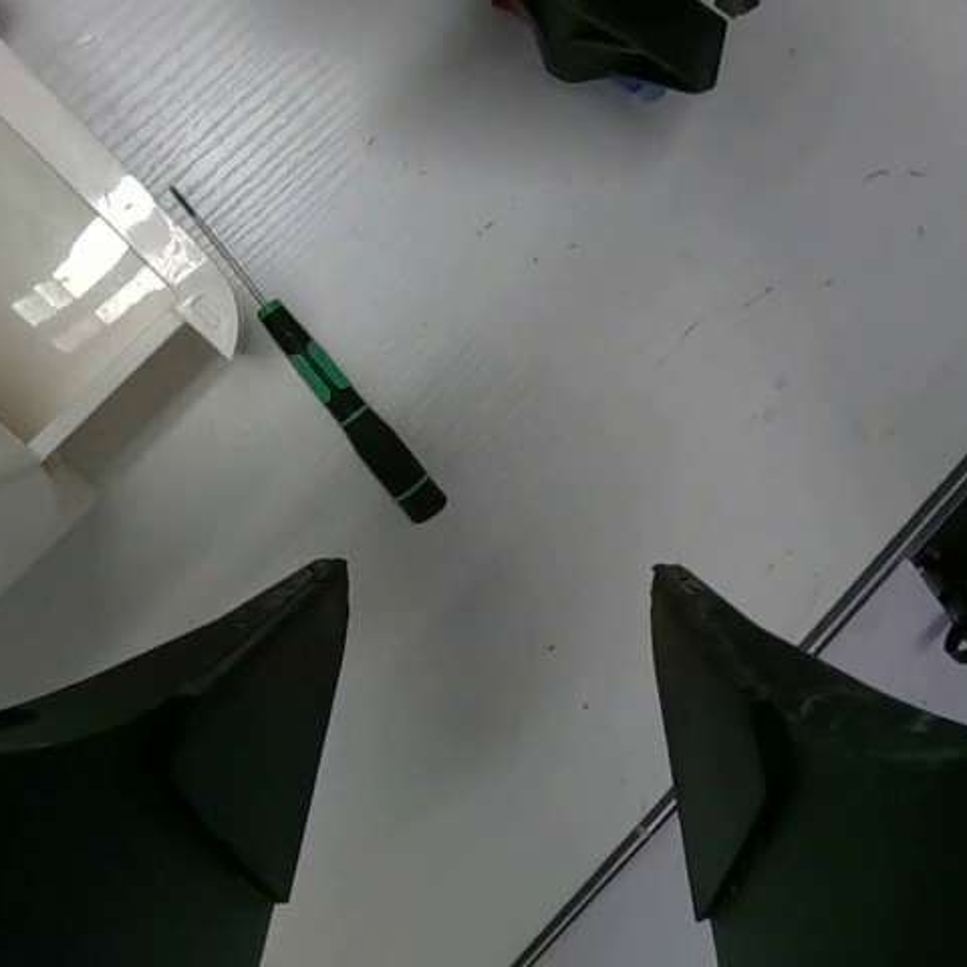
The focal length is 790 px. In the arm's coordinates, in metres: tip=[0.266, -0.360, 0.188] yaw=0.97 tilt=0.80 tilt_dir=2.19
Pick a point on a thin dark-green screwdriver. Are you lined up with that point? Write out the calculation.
Thin dark-green screwdriver: pixel (375, 442)
Going straight down, the gripper lands at: (370, 476)
Offset right in the picture ≈ 0.002 m
Offset up in the picture ≈ 0.013 m
Picture right, in the arm's axes = (cos(yaw), sin(yaw)) = (cos(0.97), sin(0.97)) = (0.565, 0.825)
Picture up, in the arm's axes = (-sin(yaw), cos(yaw)) = (-0.825, 0.565)
Move = offset right * picture right + offset up * picture up = 0.002 * (0.565, 0.825) + 0.013 * (-0.825, 0.565) = (-0.010, 0.009) m
Target = tip + move = (0.266, -0.360) + (-0.010, 0.009) = (0.256, -0.351) m
Distance to move = sqrt((-0.010)^2 + 0.009^2) = 0.013 m
Lined up (within 0.02 m)? 0.013 < 0.02, so yes
